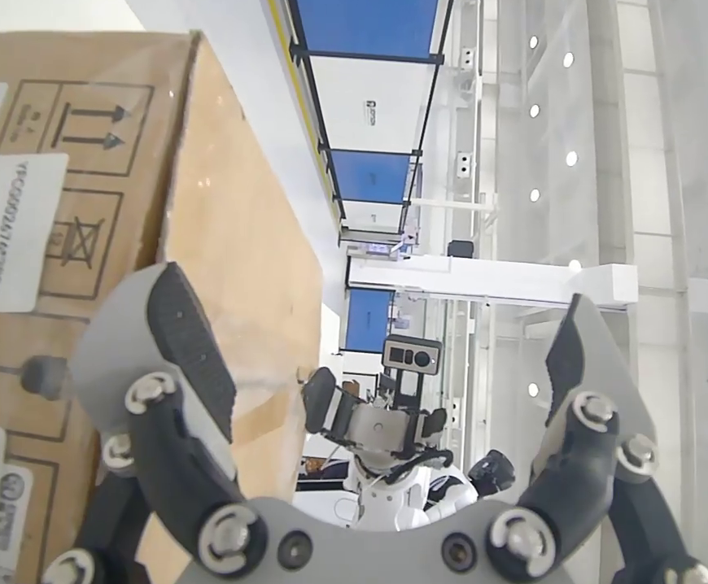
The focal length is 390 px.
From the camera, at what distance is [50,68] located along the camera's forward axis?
12.3 centimetres

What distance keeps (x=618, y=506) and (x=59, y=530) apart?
0.432ft

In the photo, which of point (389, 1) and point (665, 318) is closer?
point (389, 1)

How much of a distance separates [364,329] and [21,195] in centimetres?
643.3

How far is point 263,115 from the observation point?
98.51 inches

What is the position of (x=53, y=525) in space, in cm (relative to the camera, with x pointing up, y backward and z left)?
(-6.0, -10.0, 7.7)

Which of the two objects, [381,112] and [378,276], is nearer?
[381,112]

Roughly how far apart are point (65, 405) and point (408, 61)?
10.707ft

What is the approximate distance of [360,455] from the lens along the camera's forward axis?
39.8 centimetres

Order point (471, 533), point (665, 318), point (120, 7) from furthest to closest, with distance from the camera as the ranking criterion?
point (665, 318)
point (120, 7)
point (471, 533)

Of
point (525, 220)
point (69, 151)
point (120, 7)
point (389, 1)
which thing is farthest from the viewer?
point (525, 220)

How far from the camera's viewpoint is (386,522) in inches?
17.79

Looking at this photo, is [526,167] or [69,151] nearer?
[69,151]

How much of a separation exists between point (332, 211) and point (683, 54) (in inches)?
197.34

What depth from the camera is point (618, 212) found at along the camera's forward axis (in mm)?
4987

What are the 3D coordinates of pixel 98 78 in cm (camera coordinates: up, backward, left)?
(6.9, -12.3, 8.3)

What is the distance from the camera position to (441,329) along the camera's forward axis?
23.196ft

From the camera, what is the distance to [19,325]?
10.9cm

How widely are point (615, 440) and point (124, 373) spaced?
0.10 metres

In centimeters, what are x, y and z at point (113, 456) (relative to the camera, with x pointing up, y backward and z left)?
(-3.4, -8.1, 4.9)

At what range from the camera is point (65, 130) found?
0.394ft

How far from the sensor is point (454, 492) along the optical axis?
1784mm

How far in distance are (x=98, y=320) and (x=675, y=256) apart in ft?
20.41
